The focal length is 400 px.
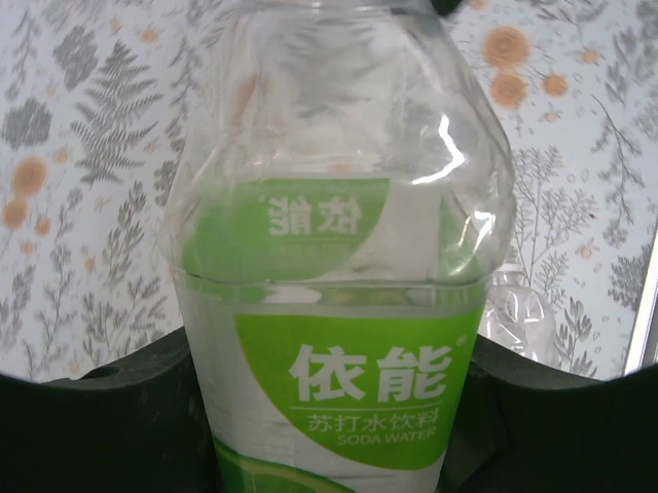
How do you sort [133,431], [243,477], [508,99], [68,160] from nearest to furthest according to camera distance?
[133,431], [243,477], [508,99], [68,160]

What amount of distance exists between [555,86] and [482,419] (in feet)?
1.189

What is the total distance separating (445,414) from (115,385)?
6.2cm

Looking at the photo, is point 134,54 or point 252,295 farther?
point 134,54

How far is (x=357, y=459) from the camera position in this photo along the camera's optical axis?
0.080 metres

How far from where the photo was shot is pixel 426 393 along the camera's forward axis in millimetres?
76

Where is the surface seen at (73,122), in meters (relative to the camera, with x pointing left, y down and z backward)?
(0.264, -0.131, -0.418)

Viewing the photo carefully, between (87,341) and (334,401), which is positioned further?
(87,341)

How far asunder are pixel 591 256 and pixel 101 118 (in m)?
0.476

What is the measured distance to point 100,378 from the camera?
71 mm

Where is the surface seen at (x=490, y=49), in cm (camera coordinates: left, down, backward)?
(-14.9, -17.8, -35.9)

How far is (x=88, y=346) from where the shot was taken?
1.234ft

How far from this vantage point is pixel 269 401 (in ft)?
0.248

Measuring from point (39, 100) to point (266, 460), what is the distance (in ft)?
1.639

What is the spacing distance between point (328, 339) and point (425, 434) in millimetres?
32

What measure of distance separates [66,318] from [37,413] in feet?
1.326

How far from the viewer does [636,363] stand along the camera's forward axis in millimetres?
304

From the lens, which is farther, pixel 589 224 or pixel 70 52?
pixel 70 52

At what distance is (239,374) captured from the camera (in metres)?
0.075

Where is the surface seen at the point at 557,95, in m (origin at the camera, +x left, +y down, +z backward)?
(-0.200, -0.131, -0.344)

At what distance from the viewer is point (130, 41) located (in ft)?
1.387

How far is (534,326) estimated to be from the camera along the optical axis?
1.045 feet

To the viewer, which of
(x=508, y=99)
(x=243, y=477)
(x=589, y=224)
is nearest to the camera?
(x=243, y=477)
